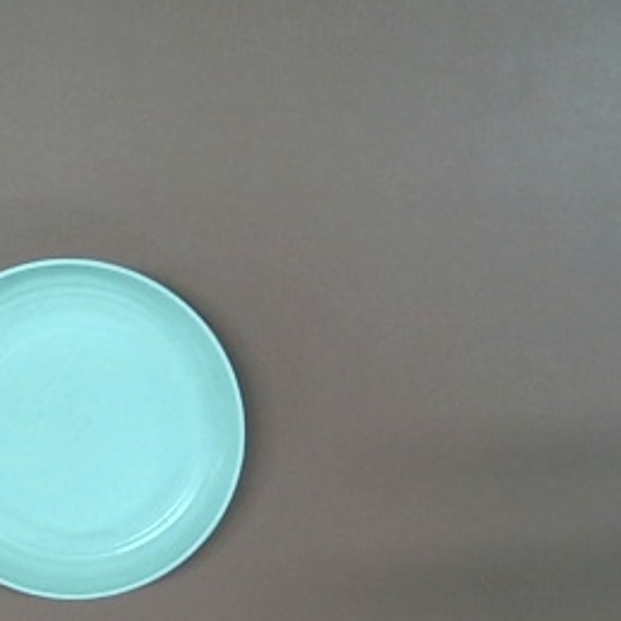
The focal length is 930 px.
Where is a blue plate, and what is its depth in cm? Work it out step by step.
Location: (68, 415)
Edge pixels: (70, 260), (70, 598)
Span in pixels = 598 − 260 = 338 px
Physical span ≈ 20.0 cm
Distance from the camera = focal length × physical span / span in pixels = 930 × 20.0 / 338 = 55.0 cm
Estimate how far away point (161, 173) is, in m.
0.53
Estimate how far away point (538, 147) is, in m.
0.52
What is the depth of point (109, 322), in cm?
53.7
